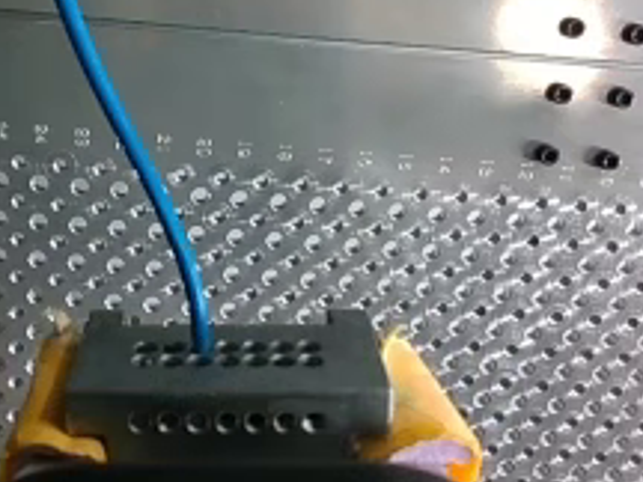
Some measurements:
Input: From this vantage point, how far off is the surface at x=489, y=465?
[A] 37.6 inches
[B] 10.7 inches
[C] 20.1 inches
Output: C
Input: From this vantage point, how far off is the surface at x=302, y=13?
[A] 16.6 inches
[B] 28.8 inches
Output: A
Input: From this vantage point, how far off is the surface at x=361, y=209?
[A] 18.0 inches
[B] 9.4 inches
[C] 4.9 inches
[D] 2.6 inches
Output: A
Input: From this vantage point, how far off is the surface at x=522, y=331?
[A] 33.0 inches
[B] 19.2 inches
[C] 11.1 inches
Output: B
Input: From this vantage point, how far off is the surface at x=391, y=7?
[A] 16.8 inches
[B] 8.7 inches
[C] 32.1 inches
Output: A
